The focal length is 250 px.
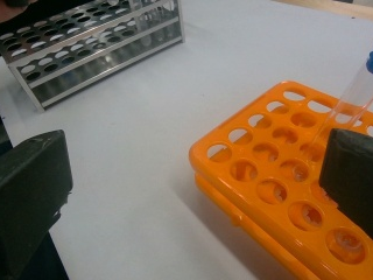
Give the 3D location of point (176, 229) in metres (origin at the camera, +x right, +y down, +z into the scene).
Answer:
(-0.008, 0.070, 0.198)

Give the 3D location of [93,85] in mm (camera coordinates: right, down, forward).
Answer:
(-130, -76, 351)

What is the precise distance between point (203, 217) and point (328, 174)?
131mm

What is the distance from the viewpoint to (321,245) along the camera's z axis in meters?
0.132

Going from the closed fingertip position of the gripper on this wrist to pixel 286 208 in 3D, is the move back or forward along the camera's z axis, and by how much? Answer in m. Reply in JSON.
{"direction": "forward", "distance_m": 0.035}

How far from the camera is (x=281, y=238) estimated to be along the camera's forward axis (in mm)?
141

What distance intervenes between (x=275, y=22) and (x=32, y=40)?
0.364 m

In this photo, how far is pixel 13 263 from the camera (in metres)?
0.057

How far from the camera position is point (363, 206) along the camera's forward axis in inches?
2.98

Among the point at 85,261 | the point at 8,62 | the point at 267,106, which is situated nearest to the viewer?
the point at 85,261

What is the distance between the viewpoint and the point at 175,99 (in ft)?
1.016

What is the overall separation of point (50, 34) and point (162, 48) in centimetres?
15.6

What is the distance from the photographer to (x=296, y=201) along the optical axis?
0.150 m

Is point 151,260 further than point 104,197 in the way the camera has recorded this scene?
No

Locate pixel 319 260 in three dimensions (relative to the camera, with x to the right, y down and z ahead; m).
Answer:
(0.066, 0.060, 0.129)

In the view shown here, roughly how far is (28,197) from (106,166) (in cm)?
19.1

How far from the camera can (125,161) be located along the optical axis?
251mm

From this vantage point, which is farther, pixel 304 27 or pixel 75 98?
pixel 304 27

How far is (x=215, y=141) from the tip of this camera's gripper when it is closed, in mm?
79

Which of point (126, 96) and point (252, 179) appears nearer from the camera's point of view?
point (252, 179)

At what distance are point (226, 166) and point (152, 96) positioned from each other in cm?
17.8

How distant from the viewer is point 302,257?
0.134m

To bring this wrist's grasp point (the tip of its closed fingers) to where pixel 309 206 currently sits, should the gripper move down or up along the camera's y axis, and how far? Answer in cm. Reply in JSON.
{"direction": "down", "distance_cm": 3.2}

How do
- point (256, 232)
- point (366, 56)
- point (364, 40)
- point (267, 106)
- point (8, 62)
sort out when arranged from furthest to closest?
point (364, 40) > point (366, 56) > point (8, 62) > point (267, 106) > point (256, 232)

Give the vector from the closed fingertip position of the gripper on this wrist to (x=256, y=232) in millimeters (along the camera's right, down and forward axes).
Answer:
(41, 53, 51)

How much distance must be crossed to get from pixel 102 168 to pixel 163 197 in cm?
7.3

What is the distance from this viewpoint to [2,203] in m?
0.055
